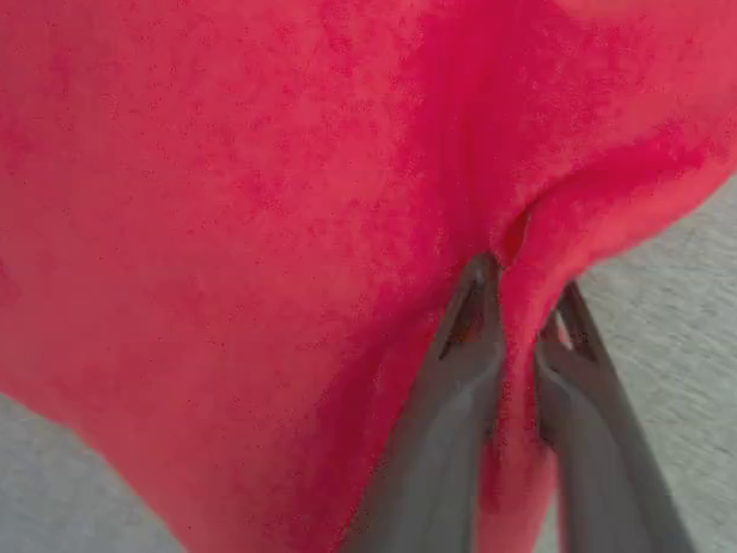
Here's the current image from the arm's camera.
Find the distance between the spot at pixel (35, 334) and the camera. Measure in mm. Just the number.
143
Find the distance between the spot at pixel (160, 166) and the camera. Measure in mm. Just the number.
130
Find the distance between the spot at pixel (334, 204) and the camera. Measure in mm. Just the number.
124
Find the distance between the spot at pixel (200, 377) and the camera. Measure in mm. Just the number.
135
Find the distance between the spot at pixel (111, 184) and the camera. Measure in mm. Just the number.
133
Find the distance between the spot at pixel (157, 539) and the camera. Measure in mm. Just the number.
152
